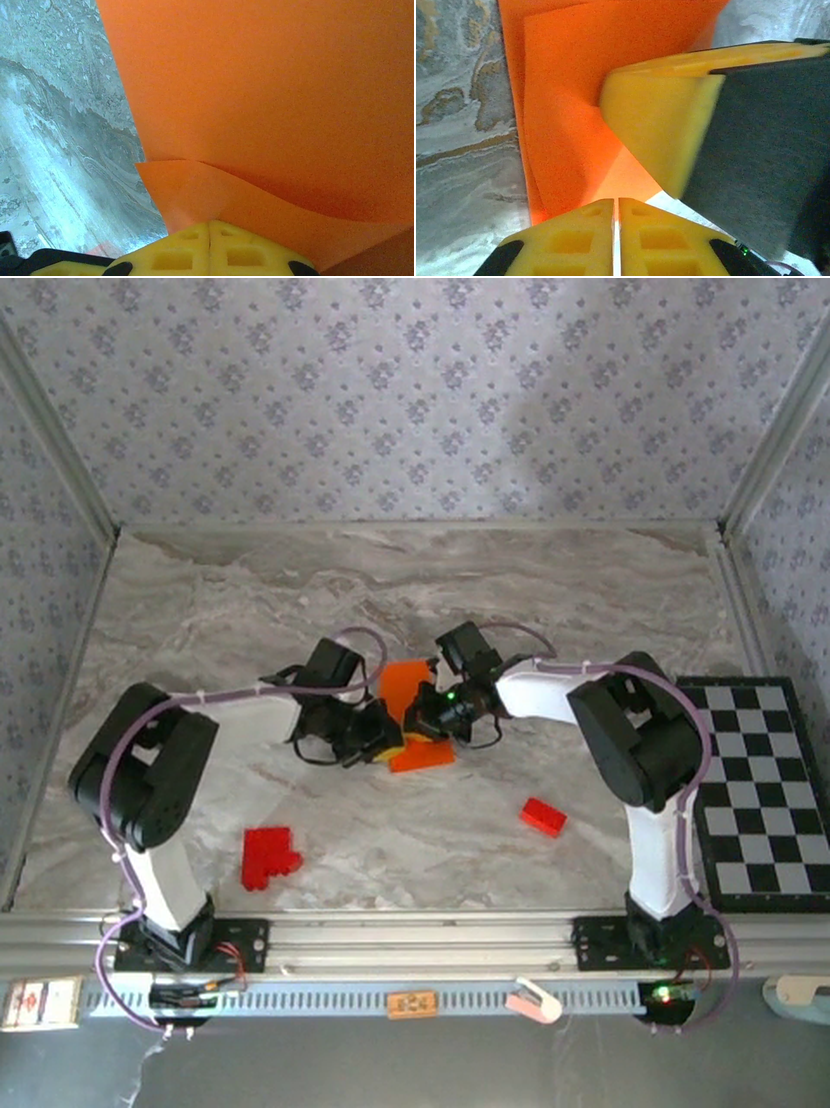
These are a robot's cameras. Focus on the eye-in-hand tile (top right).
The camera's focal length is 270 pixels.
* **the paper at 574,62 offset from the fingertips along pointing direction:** 1.0 cm
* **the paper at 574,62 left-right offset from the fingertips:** left by 1.3 cm
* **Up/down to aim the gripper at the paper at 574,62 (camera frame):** up
